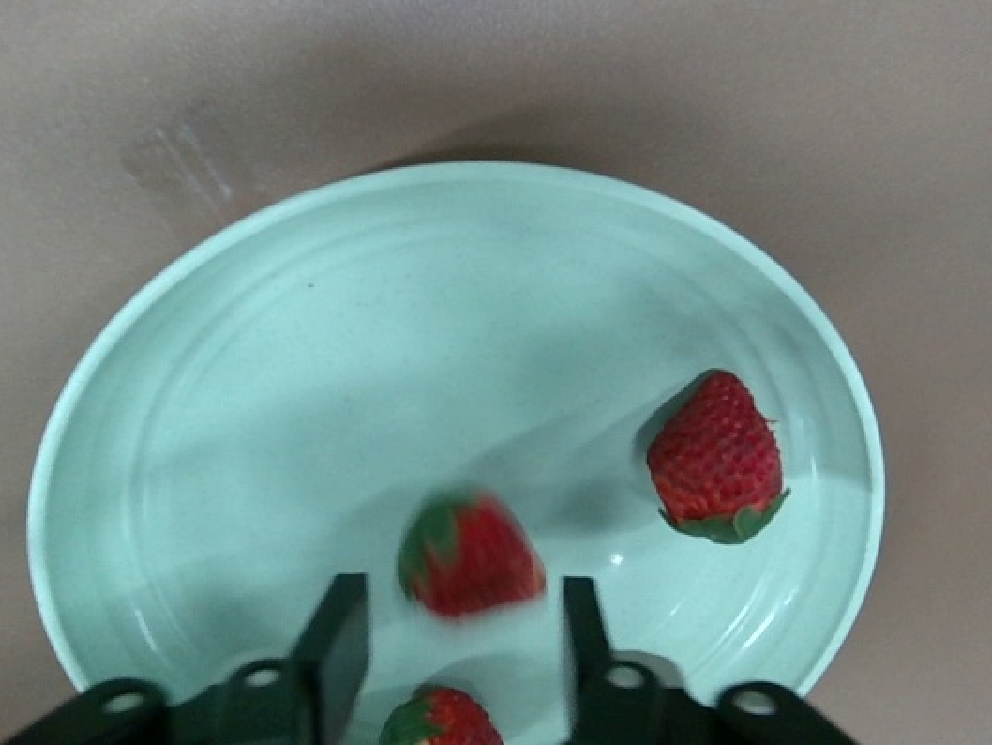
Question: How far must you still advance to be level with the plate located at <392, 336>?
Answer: About 0.4 inches

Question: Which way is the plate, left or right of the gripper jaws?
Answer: Left

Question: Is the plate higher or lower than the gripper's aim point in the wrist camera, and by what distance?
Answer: 2.5 inches up

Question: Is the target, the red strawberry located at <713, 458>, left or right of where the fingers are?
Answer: Right

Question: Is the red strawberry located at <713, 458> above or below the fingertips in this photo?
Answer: Above

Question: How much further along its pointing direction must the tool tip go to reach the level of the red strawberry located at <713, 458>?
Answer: About 0.3 inches

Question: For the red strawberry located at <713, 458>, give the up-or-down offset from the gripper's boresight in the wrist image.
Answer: 1.3 inches up

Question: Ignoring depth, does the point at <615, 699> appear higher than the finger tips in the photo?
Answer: No

